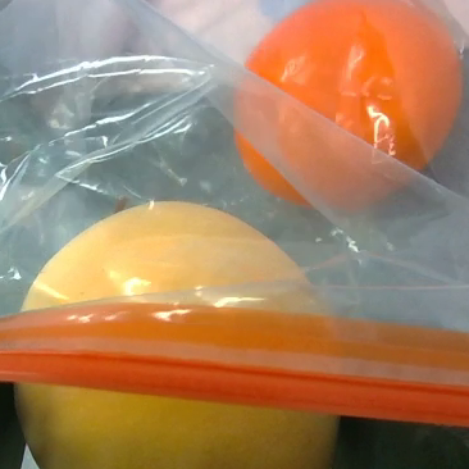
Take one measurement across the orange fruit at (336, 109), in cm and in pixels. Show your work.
Actual span: about 8.0 cm
Edge pixels: (284, 163), (432, 12)
Apparent span = sqrt((432 - 284)^2 + (163 - 12)^2) = 211 px
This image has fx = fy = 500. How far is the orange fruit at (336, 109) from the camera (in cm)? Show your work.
Distance = focal length * actual span / apparent span = 500 * 8.0 / 211 = 19.0 cm
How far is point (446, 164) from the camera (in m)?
0.203
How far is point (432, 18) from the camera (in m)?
0.194
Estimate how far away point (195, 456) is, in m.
0.099
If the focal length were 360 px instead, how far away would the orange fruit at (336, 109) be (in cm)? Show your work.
Distance = focal length * actual span / apparent span = 360 * 8.0 / 211 = 13.6 cm
